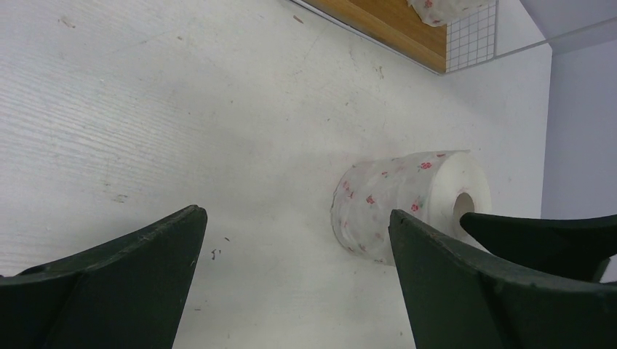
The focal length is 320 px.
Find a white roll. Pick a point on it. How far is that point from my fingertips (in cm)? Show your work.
Where the fingertips would meet: pixel (295, 214), depth ≈ 14.9 cm
White roll: pixel (431, 185), depth ≈ 25.0 cm
Ahead = object depth - fingertip depth = 25.0 - 14.9 = 10.1 cm
Right of the fingertips ≈ 10.5 cm
Down from the fingertips ≈ -1.2 cm
Distance = √(ahead² + right² + down²) = √(10.1² + 10.5² + (-1.2)²) = 14.6 cm
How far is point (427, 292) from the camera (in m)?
0.101
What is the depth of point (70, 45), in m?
0.204
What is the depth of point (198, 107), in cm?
25.3
